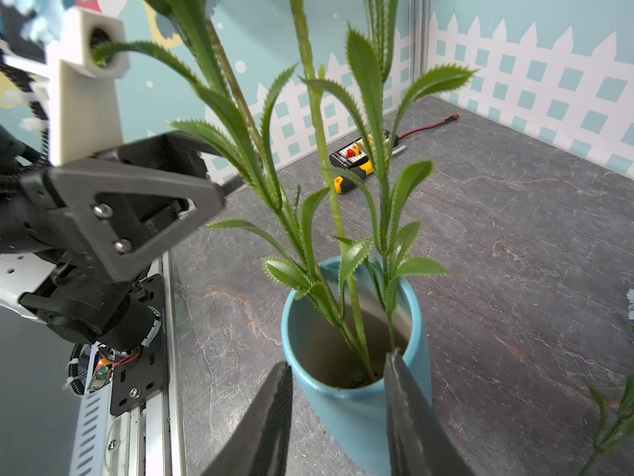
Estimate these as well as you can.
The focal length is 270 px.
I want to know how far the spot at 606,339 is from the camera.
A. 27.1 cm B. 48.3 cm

A

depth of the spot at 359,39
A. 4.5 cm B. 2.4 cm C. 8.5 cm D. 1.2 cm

C

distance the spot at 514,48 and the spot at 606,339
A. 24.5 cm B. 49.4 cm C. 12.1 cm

B

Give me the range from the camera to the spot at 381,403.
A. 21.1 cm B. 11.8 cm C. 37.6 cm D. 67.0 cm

B

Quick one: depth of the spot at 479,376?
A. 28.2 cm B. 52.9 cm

A

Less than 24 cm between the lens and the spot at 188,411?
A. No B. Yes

A

